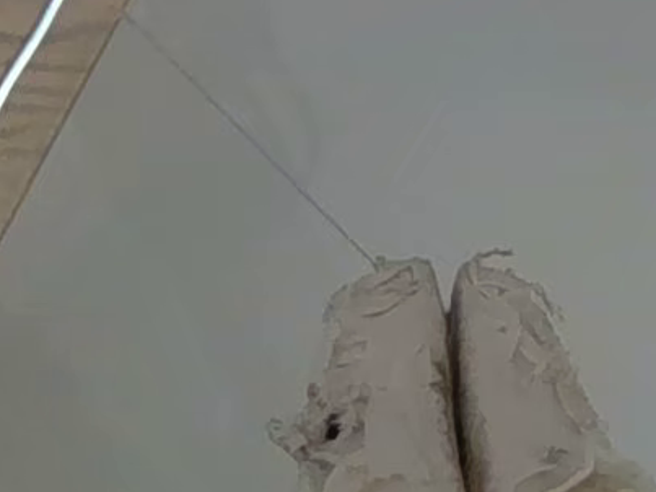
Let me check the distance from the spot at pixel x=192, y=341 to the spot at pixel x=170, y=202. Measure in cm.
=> Approx. 9 cm
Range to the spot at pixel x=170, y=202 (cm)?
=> Approx. 61 cm
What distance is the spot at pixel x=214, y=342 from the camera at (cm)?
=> Approx. 57 cm
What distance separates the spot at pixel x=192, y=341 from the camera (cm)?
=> Approx. 58 cm
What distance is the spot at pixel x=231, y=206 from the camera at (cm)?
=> Approx. 58 cm
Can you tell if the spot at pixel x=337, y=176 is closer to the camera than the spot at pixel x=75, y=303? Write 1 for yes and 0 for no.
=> 1
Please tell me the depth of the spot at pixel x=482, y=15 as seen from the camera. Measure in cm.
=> Approx. 50 cm
